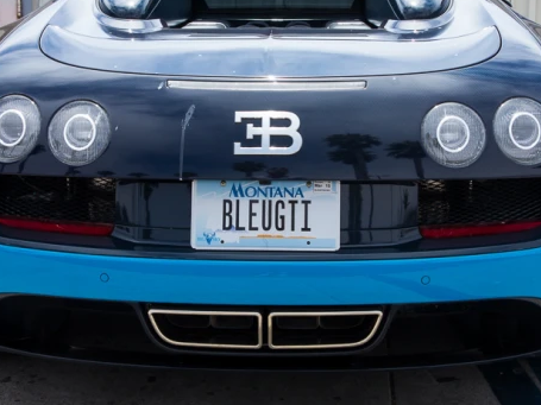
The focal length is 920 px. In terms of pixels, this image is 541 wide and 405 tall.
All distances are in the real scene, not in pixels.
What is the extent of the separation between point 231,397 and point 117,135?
3.00 ft

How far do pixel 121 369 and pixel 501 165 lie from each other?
1.31 metres

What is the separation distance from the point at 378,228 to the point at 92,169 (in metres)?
0.60

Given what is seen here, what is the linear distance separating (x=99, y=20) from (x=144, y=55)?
0.38 meters

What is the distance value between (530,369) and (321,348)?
100 centimetres

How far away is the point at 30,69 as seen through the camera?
6.68 ft

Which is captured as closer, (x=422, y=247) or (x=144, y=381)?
(x=422, y=247)

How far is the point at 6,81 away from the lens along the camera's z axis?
201 centimetres

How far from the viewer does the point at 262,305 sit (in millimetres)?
1869

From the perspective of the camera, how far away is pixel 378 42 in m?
2.13

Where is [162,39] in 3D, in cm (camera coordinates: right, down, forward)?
(-26, -39, 217)

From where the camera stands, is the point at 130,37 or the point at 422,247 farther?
the point at 130,37

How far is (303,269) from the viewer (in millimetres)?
1835

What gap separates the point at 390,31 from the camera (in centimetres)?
225

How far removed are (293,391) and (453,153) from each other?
3.10ft

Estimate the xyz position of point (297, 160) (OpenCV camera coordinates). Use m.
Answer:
(0.05, -0.08, 1.84)

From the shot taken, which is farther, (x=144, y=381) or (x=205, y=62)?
(x=144, y=381)

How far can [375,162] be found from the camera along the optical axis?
1.85m

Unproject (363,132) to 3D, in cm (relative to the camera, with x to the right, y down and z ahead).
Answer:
(19, -14, 186)

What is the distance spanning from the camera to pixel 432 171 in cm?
186

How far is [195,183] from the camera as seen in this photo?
74.0 inches
